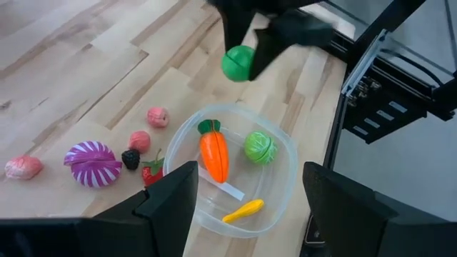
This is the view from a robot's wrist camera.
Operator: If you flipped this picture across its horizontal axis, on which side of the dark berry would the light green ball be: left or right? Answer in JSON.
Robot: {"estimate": "right"}
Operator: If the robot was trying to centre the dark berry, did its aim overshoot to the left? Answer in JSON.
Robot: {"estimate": "no"}
